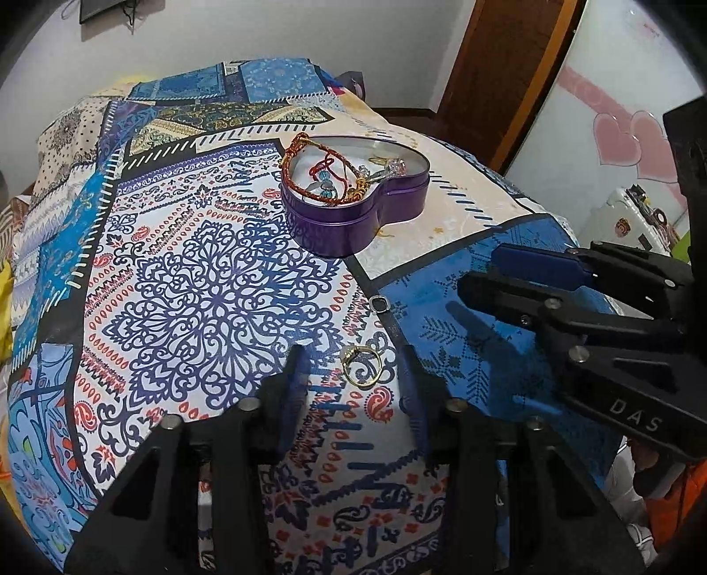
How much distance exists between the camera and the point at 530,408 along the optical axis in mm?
105

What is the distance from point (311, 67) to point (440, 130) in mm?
1566

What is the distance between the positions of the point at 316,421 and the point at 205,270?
0.105m

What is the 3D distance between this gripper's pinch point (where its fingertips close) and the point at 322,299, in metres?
0.034

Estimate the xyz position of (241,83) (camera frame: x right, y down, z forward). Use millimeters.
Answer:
(-277, -496, 489)

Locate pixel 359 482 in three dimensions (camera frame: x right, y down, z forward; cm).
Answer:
(0.2, 7.8, 8.8)

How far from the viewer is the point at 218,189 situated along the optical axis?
7.53 inches

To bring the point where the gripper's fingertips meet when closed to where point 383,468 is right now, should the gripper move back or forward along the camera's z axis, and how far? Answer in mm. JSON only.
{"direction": "back", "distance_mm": 39}

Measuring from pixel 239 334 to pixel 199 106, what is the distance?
30.6 cm

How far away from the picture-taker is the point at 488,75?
1.262 meters

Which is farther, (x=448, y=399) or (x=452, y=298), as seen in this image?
(x=452, y=298)

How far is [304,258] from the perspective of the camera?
0.157 metres

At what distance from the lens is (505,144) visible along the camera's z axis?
93.4 centimetres

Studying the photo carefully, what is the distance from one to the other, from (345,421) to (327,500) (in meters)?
0.036

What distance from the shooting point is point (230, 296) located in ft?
0.448

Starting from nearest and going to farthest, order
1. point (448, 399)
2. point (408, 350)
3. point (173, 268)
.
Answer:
point (448, 399) < point (408, 350) < point (173, 268)

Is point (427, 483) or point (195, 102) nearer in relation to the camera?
point (427, 483)

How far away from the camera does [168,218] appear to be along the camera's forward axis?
0.167 metres

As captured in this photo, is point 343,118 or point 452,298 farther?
point 343,118

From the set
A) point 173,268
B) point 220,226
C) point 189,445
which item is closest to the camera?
point 189,445

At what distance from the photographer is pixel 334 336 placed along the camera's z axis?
12.9cm

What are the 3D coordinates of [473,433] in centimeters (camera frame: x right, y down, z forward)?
(3.4, 4.2, 6.4)

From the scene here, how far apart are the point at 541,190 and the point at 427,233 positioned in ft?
3.694

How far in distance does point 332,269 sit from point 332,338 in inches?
1.69

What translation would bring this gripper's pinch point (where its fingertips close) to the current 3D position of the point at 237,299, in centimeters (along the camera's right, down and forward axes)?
(-6.2, -2.7, 0.6)

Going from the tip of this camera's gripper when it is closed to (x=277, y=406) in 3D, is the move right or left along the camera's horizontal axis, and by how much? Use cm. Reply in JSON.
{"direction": "left", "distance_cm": 2.4}

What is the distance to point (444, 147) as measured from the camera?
0.259m
